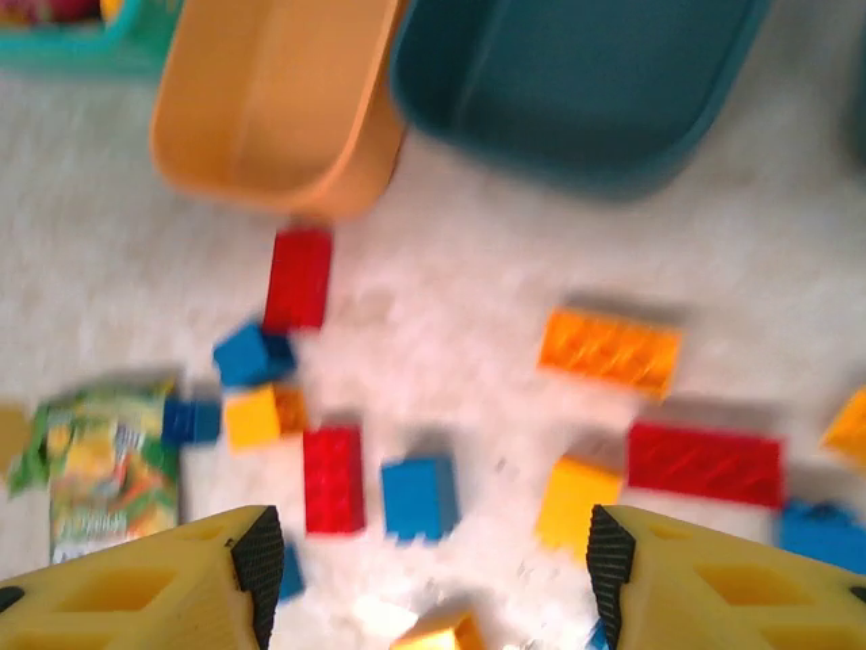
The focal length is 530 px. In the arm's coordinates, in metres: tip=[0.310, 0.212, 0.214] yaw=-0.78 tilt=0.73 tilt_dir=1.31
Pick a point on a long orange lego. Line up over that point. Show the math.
Long orange lego: at (600, 345)
Going straight down, the gripper lands at: (591, 455)
Error right in the picture ≈ 0.009 m
Error up in the picture ≈ 0.054 m
Picture right, in the arm's axes = (cos(yaw), sin(yaw)) = (cos(-0.78), sin(-0.78)) = (0.711, -0.703)
Picture up, in the arm's axes = (-sin(yaw), cos(yaw)) = (0.703, 0.711)
Move = error right · picture right + error up · picture up = 0.009 · (0.711, -0.703) + 0.054 · (0.703, 0.711) = (0.044, 0.032) m
New position = tip + move = (0.310, 0.212) + (0.044, 0.032) = (0.354, 0.244) m
Distance to move = √(0.044² + 0.032²) = 0.054 m
Already lined up (within 0.02 m)? 0.054 ≥ 0.02, so no
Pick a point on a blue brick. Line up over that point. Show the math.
Blue brick: at (420, 493)
Going straight down, the gripper lands at: (591, 455)
Error right in the picture ≈ -0.084 m
Error up in the picture ≈ -0.019 m
Picture right, in the arm's axes = (cos(yaw), sin(yaw)) = (cos(-0.78), sin(-0.78)) = (0.711, -0.703)
Picture up, in the arm's axes = (-sin(yaw), cos(yaw)) = (0.703, 0.711)
Move = error right · picture right + error up · picture up = -0.084 · (0.711, -0.703) + (-0.019) · (0.703, 0.711) = (-0.073, 0.046) m
New position = tip + move = (0.310, 0.212) + (-0.073, 0.046) = (0.237, 0.258) m
Distance to move = √((-0.073)² + 0.046²) = 0.086 m
Already lined up (within 0.02 m)? 0.086 ≥ 0.02, so no
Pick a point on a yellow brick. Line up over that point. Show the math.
Yellow brick: at (578, 486)
Going straight down, the gripper lands at: (591, 455)
Error right in the picture ≈ -0.003 m
Error up in the picture ≈ -0.013 m
Picture right, in the arm's axes = (cos(yaw), sin(yaw)) = (cos(-0.78), sin(-0.78)) = (0.711, -0.703)
Picture up, in the arm's axes = (-sin(yaw), cos(yaw)) = (0.703, 0.711)
Move = error right · picture right + error up · picture up = -0.003 · (0.711, -0.703) + (-0.013) · (0.703, 0.711) = (-0.011, -0.007) m
New position = tip + move = (0.310, 0.212) + (-0.011, -0.007) = (0.299, 0.205) m
Distance to move = √((-0.011)² + (-0.007)²) = 0.013 m
Already lined up (within 0.02 m)? 0.013 < 0.02, so yes
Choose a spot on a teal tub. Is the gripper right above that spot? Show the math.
Teal tub: at (593, 95)
Going straight down, the gripper lands at: (591, 455)
Error right in the picture ≈ 0.012 m
Error up in the picture ≈ 0.197 m
Picture right, in the arm's axes = (cos(yaw), sin(yaw)) = (cos(-0.78), sin(-0.78)) = (0.711, -0.703)
Picture up, in the arm's axes = (-sin(yaw), cos(yaw)) = (0.703, 0.711)
Move = error right · picture right + error up · picture up = 0.012 · (0.711, -0.703) + 0.197 · (0.703, 0.711) = (0.147, 0.132) m
New position = tip + move = (0.310, 0.212) + (0.147, 0.132) = (0.457, 0.344) m
Distance to move = √(0.147² + 0.132²) = 0.198 m
Lined up (within 0.02 m)? 0.198 ≥ 0.02, so no
